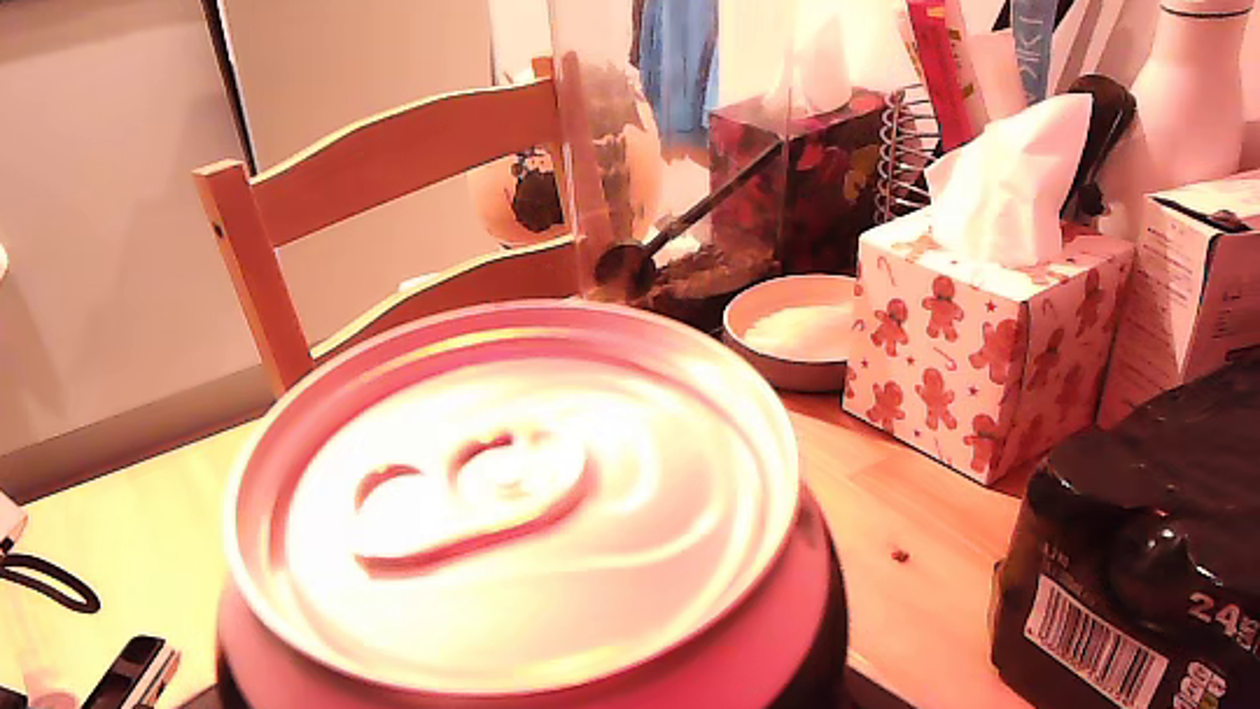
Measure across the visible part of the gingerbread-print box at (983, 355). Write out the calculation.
True size: about 12.5 cm
Edge pixels: (970, 475), (994, 264)
Size in pixels = sqrt((994 - 970)^2 + (475 - 264)^2) = 212 px
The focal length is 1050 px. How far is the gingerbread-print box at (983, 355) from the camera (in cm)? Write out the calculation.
Depth = focal length * true size / size in pixels = 1050 * 12.5 / 212 = 61.9 cm
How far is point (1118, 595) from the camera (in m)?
0.43
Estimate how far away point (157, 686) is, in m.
0.33
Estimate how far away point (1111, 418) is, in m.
0.64
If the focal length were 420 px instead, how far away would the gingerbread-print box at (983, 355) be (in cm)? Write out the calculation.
Depth = focal length * true size / size in pixels = 420 * 12.5 / 212 = 24.8 cm
